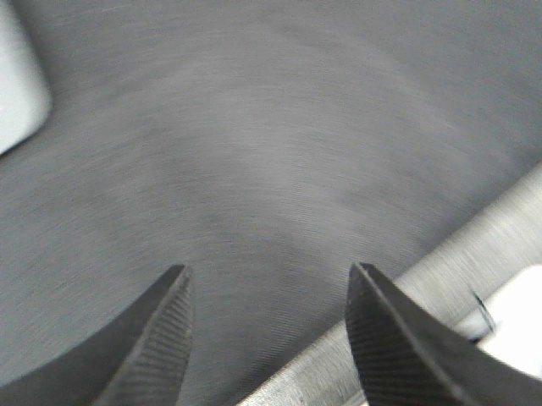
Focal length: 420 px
Does the camera see the surface at (169, 362) from a shorter distance than the surface at (428, 361)? Answer yes or no.
No.
How far is the surface at (415, 336) from where the picture was taken? Use centimetres. Tell me briefly.
It's about 8.0 cm away.
In three-dimensional space, how far apart are the surface at (415, 336) and the surface at (428, 361)? Use centimetres. Tell me briefly.
About 0.9 cm, straight-line.
distance from camera to the surface at (412, 323)? Use centimetres. Tell me briefly.
Around 8.5 cm.
